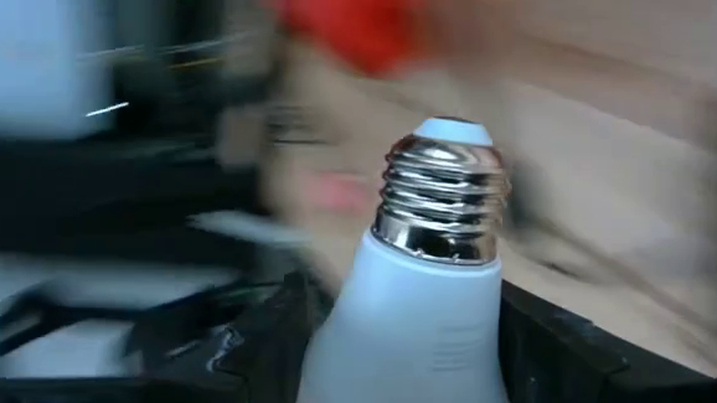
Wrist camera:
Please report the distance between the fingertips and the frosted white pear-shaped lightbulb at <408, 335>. Something like 0.029 metres.
